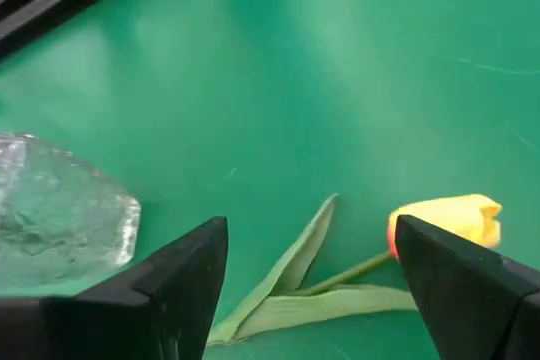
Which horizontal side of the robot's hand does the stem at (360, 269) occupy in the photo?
Right
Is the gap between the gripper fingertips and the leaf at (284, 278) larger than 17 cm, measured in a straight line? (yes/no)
No
